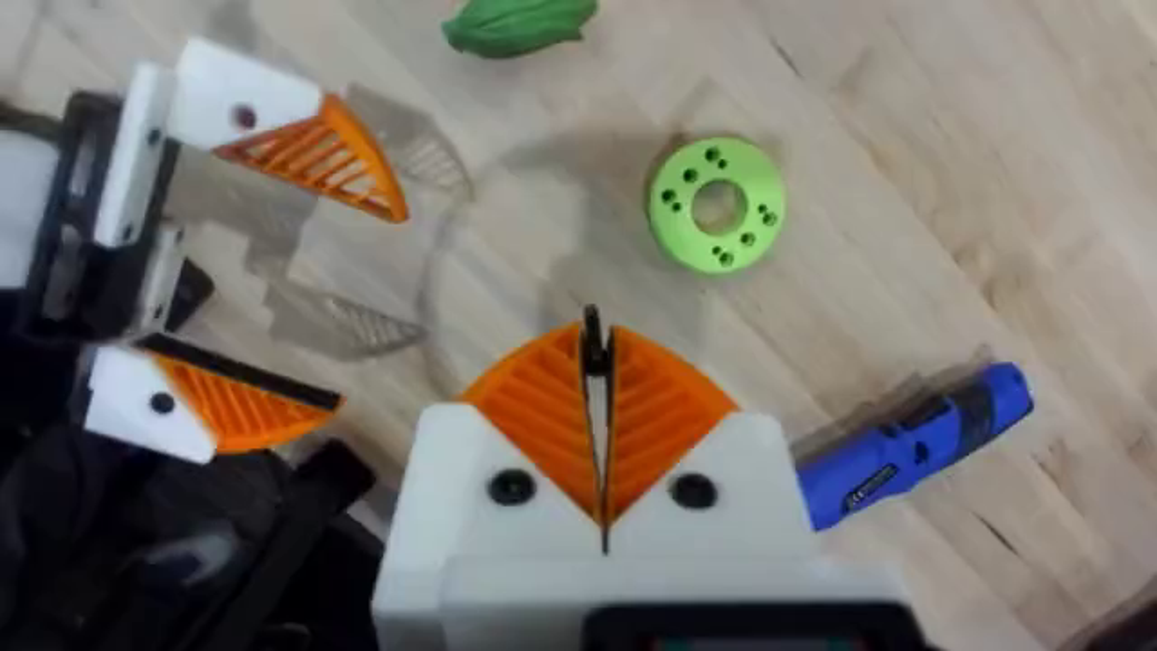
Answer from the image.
[request] From this photo, how wide is the green disc near (716, 160)?
a) 8.8cm
b) 18.8cm
c) 40.0cm
d) 4.1cm
[reply] a
[request] which of the small dark screw near (512, 485) and the green leafy toy vegetable near (499, 37) does the camera see from farther away
a) the small dark screw
b) the green leafy toy vegetable
[reply] b
